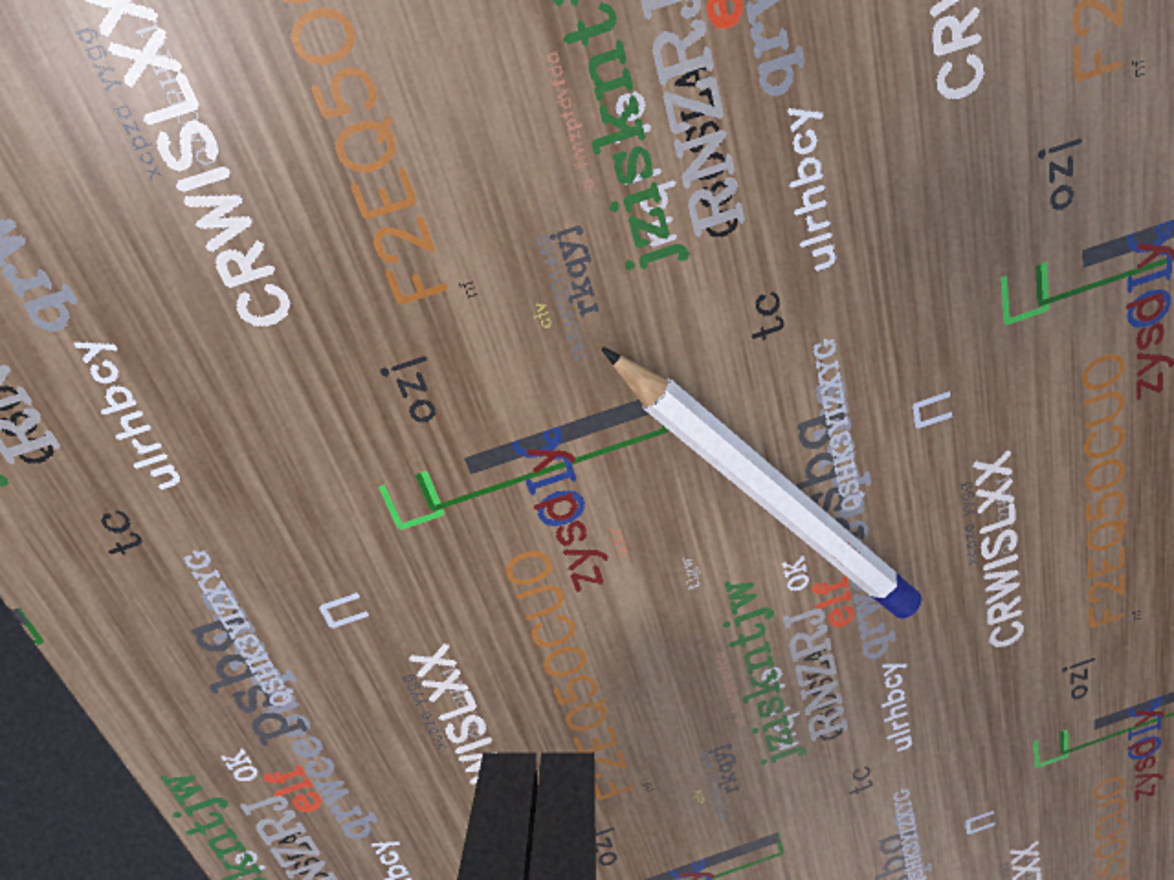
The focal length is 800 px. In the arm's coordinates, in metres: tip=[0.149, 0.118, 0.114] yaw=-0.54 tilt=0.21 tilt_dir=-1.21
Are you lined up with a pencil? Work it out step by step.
Pencil: pixel (765, 484)
Going straight down, the gripper lands at: (513, 589)
Offset right in the picture ≈ 0.061 m
Offset up in the picture ≈ 0.028 m
Picture right, in the arm's axes = (cos(yaw), sin(yaw)) = (cos(-0.54), sin(-0.54)) = (0.858, -0.514)
Picture up, in the arm's axes = (-sin(yaw), cos(yaw)) = (0.514, 0.858)
Move = offset right × picture right + offset up × picture up = 0.061 × (0.858, -0.514) + 0.028 × (0.514, 0.858) = (0.067, -0.007) m
Goal = tip + move = (0.149, 0.118) + (0.067, -0.007) = (0.216, 0.111) m
Distance to move = √(0.067² + (-0.007)²) = 0.067 m
Lined up (within 0.02 m)? 0.067 ≥ 0.02, so no
